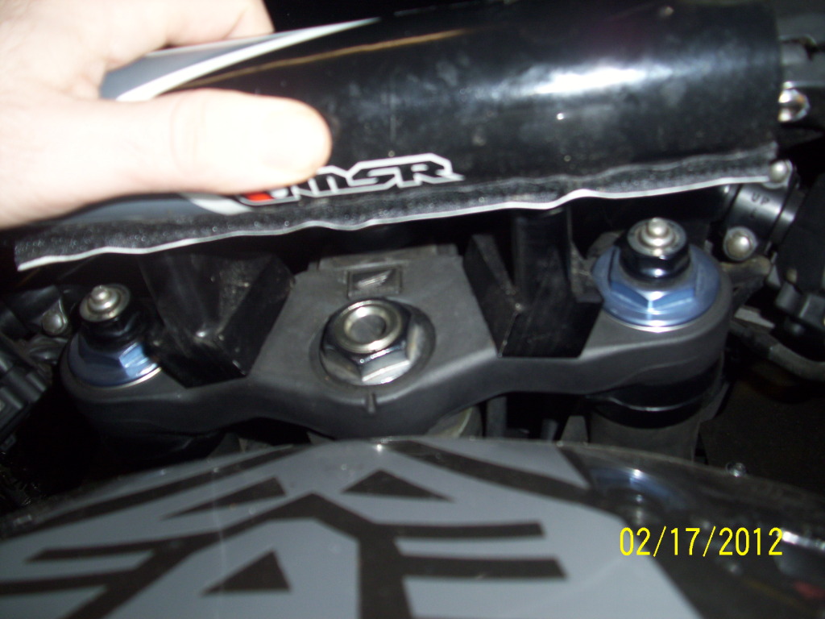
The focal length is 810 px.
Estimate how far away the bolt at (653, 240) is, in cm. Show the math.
Endpoints: (626, 238), (687, 238)
True size: about 2.2 cm
Size in pixels = 687 - 626 = 61 px
Depth = focal length * true size / size in pixels = 810 * 2.2 / 61 = 29.2 cm
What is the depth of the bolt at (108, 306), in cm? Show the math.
Endpoints: (80, 303), (129, 303)
True size: about 1.9 cm
Size in pixels = 129 - 80 = 49 px
Depth = focal length * true size / size in pixels = 810 * 1.9 / 49 = 31.4 cm
